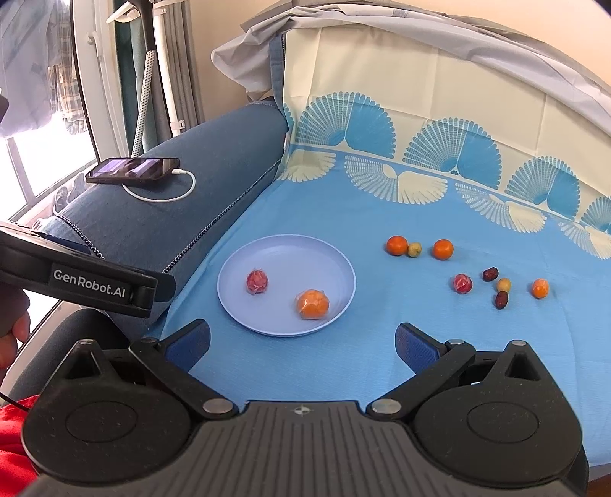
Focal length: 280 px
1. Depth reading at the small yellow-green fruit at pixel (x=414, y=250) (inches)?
About 18.9 inches
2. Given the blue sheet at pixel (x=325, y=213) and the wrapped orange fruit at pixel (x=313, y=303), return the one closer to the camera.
The wrapped orange fruit
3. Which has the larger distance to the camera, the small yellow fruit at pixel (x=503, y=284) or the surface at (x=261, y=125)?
The surface at (x=261, y=125)
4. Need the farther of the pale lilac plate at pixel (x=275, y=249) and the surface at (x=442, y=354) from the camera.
The pale lilac plate at pixel (x=275, y=249)
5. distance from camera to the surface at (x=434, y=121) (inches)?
About 24.4 inches
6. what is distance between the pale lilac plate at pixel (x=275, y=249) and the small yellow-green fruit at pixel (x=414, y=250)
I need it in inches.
About 9.6 inches
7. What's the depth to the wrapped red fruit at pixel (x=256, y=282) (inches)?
About 16.0 inches
